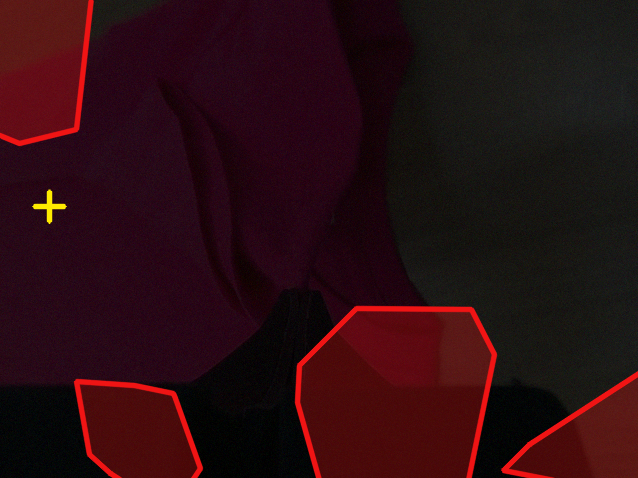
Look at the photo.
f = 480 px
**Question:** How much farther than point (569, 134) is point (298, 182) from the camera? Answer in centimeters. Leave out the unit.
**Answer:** 3.7

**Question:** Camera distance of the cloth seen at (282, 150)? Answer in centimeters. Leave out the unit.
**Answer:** 24.0

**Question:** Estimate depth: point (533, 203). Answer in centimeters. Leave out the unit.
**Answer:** 21.2

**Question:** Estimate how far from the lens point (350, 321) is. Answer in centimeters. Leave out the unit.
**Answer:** 25.5

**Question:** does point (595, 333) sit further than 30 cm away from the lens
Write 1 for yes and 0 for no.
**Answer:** 0

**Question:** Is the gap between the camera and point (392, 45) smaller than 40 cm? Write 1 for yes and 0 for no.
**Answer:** 1

